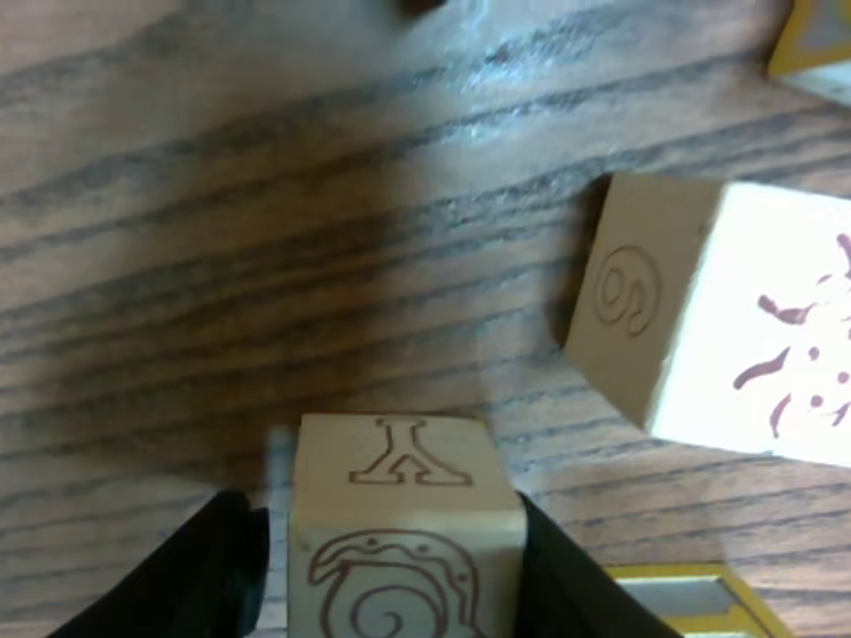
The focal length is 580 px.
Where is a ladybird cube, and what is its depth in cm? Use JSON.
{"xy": [750, 319], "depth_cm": 6.4}
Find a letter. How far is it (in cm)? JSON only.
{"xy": [410, 470], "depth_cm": 8.4}
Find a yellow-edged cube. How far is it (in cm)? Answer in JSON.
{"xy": [679, 594], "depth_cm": 10.2}
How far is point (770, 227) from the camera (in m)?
0.061
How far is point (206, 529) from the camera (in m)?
0.078
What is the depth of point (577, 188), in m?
0.089
